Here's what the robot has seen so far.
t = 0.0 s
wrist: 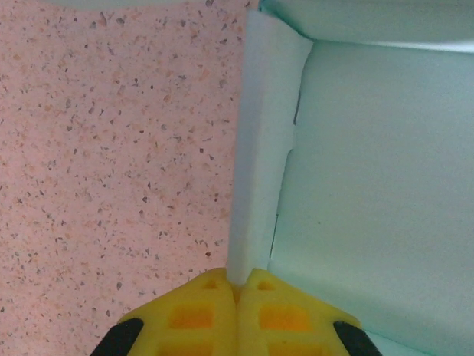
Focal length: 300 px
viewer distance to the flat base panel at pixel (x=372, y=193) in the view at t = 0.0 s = 0.10 metres.
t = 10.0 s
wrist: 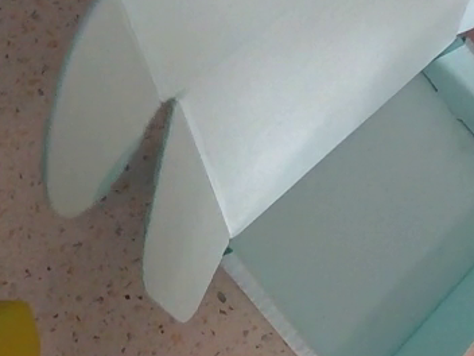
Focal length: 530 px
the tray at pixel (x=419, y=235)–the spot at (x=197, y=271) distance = 0.14 metres.
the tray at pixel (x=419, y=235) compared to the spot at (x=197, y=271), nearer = The spot at (x=197, y=271).
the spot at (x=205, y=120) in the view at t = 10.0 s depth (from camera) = 0.12 metres.
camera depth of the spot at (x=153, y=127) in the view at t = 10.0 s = 0.24 metres.
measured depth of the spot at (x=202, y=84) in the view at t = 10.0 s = 0.11 metres.
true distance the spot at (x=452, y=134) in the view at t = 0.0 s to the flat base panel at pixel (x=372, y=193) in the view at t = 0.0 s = 0.03 metres.
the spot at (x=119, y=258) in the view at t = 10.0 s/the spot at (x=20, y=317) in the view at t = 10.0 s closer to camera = The spot at (x=20, y=317) in the view at t = 10.0 s.
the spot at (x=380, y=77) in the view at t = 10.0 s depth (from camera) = 0.20 metres.
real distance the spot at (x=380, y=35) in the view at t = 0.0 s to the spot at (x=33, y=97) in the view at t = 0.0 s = 0.16 metres.
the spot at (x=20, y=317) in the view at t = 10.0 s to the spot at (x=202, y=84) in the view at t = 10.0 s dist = 0.06 metres.
